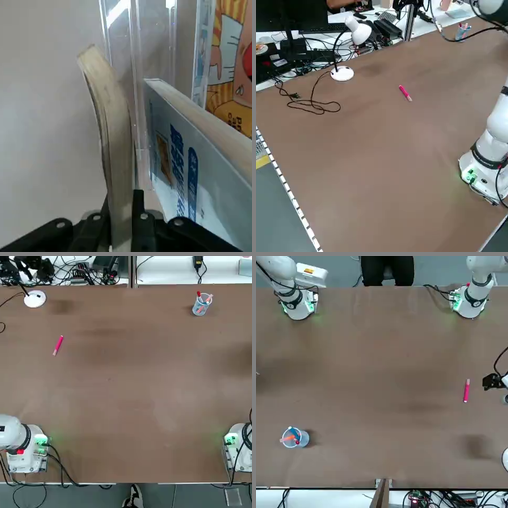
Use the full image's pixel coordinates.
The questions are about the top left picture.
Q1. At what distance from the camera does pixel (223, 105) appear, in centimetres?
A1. Approximately 14.8cm

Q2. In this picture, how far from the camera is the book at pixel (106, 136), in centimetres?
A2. Approximately 11.6cm

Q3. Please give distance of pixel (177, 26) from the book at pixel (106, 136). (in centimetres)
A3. Approximately 27.2cm

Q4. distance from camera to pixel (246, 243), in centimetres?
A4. Approximately 9.7cm

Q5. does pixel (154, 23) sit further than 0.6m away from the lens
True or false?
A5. False

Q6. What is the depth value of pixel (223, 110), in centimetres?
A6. Approximately 14.9cm

